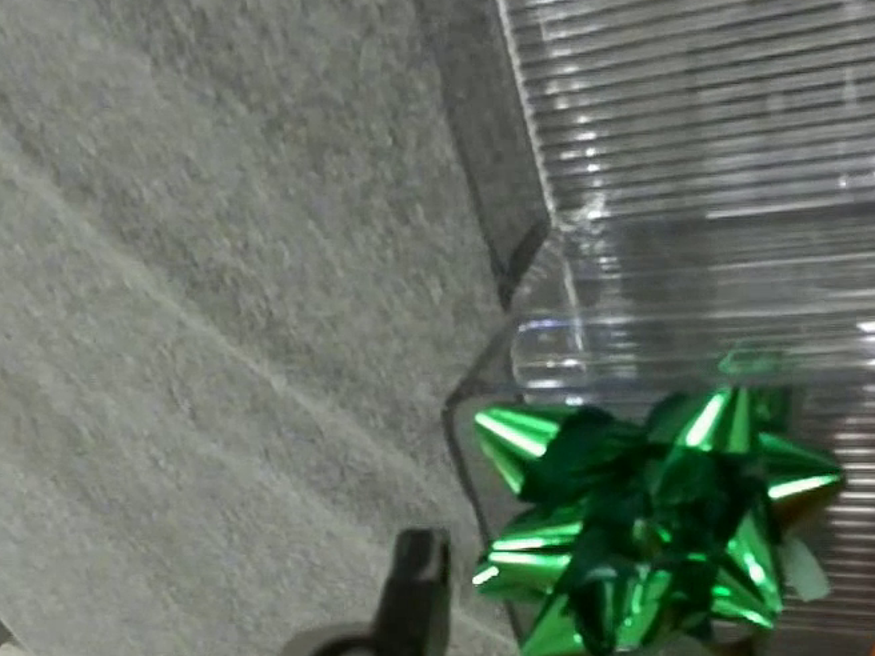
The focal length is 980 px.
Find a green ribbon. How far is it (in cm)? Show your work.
Position in the image: (663, 526)
Edge pixels: (658, 403), (658, 644)
Apparent size = 644 − 403 = 241 px
Actual size ≈ 4.2 cm
Depth = focal length × actual size ÷ apparent size = 980 × 4.2 ÷ 241 = 17.1 cm
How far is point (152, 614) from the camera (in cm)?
37.8
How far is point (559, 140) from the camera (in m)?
0.202
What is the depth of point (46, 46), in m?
0.238
